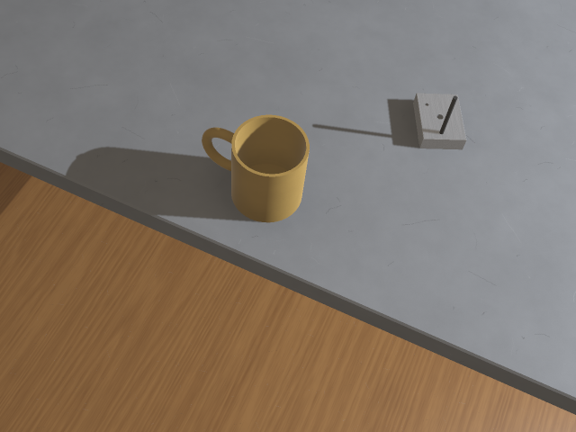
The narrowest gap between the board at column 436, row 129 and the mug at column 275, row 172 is 14 centimeters.
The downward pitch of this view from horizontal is 57°.
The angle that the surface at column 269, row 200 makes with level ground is 90°.
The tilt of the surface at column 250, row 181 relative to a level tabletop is 90°.
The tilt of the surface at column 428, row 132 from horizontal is 0°.
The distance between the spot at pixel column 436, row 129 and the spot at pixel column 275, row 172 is 18 centimeters.
